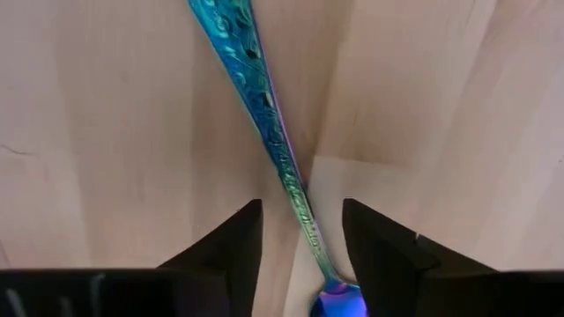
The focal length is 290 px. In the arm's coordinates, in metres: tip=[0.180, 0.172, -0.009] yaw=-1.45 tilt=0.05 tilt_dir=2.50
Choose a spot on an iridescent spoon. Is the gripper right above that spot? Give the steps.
Iridescent spoon: at (224, 16)
Where the gripper would land: (307, 208)
Error right in the image ≈ -0.026 m
Error up in the image ≈ 0.066 m
Image right, in the arm's axes = (cos(yaw), sin(yaw)) = (cos(-1.45), sin(-1.45)) = (0.121, -0.993)
Image up, in the arm's axes = (-sin(yaw), cos(yaw)) = (0.993, 0.121)
Move = error right × image right + error up × image up = -0.026 × (0.121, -0.993) + 0.066 × (0.993, 0.121) = (0.062, 0.034) m
Target = tip + move = (0.180, 0.172) + (0.062, 0.034) = (0.242, 0.206) m
Distance to move = √(0.062² + 0.034²) = 0.071 m
Lined up (within 0.02 m)? 0.071 ≥ 0.02, so no
